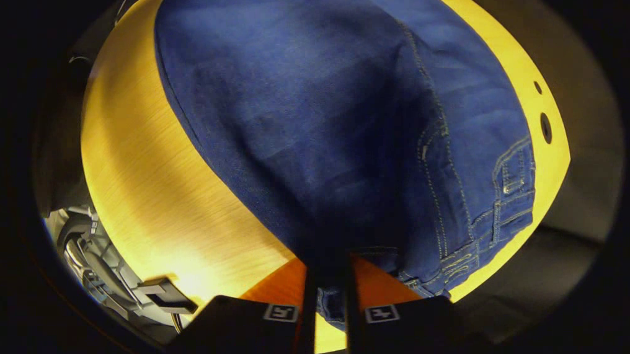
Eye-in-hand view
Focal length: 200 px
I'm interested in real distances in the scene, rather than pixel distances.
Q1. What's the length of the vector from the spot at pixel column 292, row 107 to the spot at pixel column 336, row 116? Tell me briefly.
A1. Best guess: 2.6 cm.

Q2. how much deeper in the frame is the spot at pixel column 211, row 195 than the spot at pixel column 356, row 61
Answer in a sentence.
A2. It's 2.3 cm deeper.

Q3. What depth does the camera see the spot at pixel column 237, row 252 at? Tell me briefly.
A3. 13.1 cm.

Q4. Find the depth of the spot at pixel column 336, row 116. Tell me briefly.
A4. Approximately 10.9 cm.

